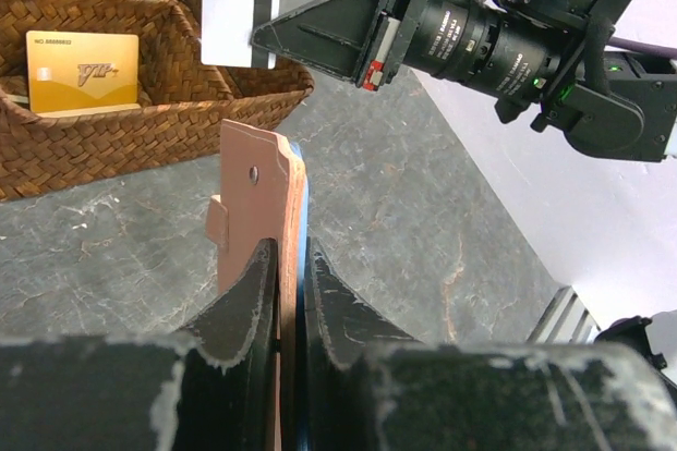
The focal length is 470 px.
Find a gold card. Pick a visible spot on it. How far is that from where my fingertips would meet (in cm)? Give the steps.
Where the fingertips would meet: pixel (291, 249), depth ~ 14.9 cm
Gold card: pixel (83, 64), depth ~ 33.1 cm
Ahead = object depth - fingertip depth = 33.1 - 14.9 = 18.2 cm
Right of the fingertips ~ -14.9 cm
Down from the fingertips ~ -10.8 cm
Total distance = sqrt(ahead**2 + right**2 + down**2) = sqrt(18.2**2 + (-14.9)**2 + (-10.8)**2) = 25.9 cm
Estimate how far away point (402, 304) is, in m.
0.465
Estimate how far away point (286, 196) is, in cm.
12.2
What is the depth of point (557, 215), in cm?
74.4
